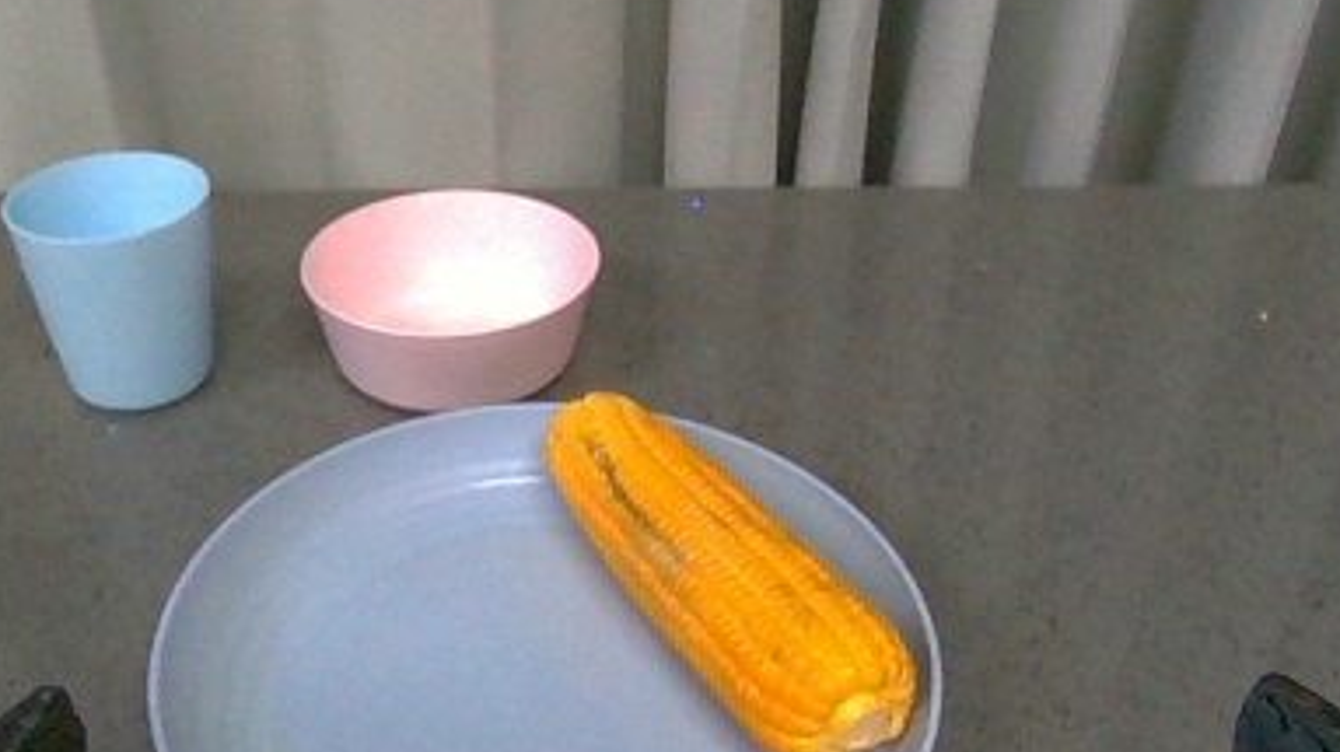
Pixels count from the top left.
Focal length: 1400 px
1. How wide is the corn near (806, 662) from the gripper's point of view? Roughly is fine.
Roughly 5 cm
2. What's the range from the camera to the plate near (425, 725)? Roughly is fine.
Roughly 41 cm
